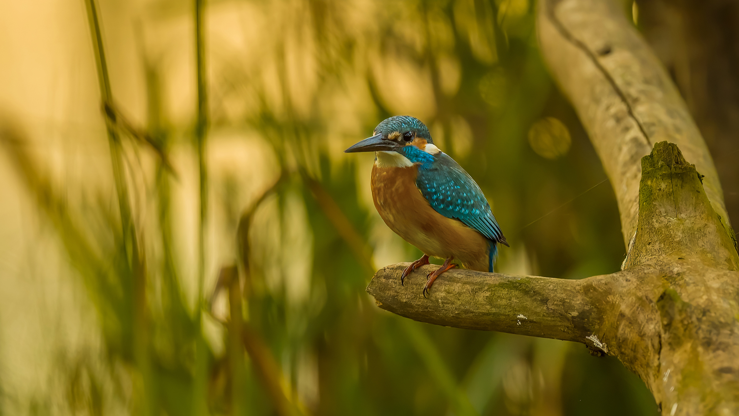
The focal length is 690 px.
Operator: Teleop here, how wide is the kingfisher so I can set the jaws?
a) 2.5 cm
b) 6.0 cm
c) 1.6 cm
d) 3.9 cm
Robot: b
Operator: Estimate the distance between the camera and the kingfisher.
a) 82.9 cm
b) 23.3 cm
c) 44.0 cm
d) 156.3 cm
Robot: c
